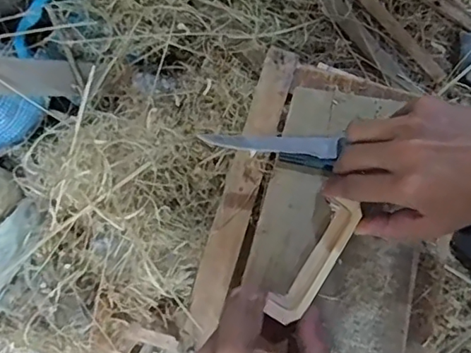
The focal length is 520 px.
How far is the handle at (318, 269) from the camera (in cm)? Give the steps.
Opposite edges: (354, 201), (275, 321)
Actual span ≈ 10.0 cm
Span in the image = √((354 - 275)² + (321 - 201)²) = 144 px
Depth = focal length × actual span / span in the image = 520 × 10.0 / 144 = 36.1 cm
